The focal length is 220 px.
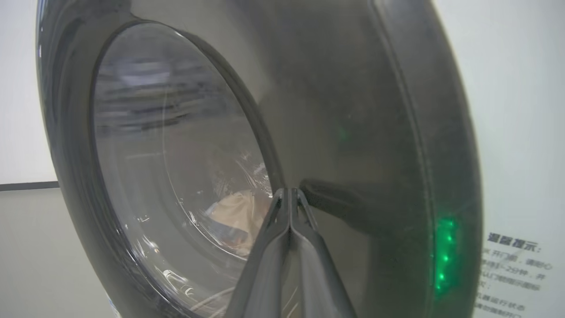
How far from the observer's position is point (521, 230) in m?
0.07

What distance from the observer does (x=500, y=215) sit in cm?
7.7

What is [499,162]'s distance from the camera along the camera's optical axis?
74 millimetres

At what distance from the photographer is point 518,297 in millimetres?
79

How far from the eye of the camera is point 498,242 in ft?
0.26

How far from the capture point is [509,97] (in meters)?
0.07

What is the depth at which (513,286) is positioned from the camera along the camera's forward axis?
0.260 ft

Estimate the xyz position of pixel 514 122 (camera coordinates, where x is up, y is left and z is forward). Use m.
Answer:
(0.012, -0.078, 0.069)

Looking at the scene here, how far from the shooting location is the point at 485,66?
0.228 feet

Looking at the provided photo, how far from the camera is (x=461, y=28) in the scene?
70mm

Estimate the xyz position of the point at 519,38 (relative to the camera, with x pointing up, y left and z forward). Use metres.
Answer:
(0.038, -0.075, 0.064)
